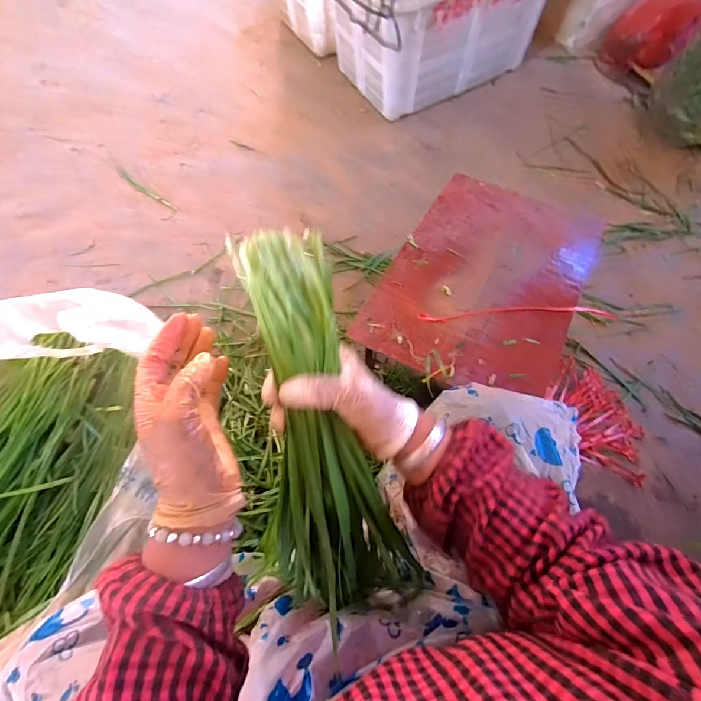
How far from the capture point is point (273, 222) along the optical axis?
3.848 feet

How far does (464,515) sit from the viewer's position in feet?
1.05

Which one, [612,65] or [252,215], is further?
[612,65]

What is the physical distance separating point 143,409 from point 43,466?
0.49 metres

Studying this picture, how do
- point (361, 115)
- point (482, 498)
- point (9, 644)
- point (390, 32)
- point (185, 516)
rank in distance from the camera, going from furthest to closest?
1. point (361, 115)
2. point (390, 32)
3. point (9, 644)
4. point (482, 498)
5. point (185, 516)

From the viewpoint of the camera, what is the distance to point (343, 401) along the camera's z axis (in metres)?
0.30

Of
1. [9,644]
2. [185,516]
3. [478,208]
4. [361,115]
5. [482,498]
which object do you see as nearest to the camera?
[185,516]

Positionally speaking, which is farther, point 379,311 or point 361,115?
point 361,115

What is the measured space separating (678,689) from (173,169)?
5.165 feet

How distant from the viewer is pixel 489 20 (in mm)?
1241

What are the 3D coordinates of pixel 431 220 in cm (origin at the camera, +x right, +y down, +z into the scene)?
(16.3, -26.2, 75.2)

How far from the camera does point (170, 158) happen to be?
1325 mm

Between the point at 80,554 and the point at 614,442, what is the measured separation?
1060 millimetres

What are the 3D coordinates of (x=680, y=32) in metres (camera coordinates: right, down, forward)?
(1.243, -1.196, 1.401)

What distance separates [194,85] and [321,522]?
5.936 feet

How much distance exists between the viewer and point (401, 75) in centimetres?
122.5

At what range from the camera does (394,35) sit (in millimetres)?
1083

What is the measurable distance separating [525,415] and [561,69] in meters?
1.70

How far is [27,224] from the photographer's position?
120.4 centimetres

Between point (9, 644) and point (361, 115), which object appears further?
point (361, 115)

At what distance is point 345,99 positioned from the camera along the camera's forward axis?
148.9 centimetres

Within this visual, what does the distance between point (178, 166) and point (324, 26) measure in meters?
0.81

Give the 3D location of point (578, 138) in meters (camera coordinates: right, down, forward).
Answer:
(0.827, -0.769, 1.347)
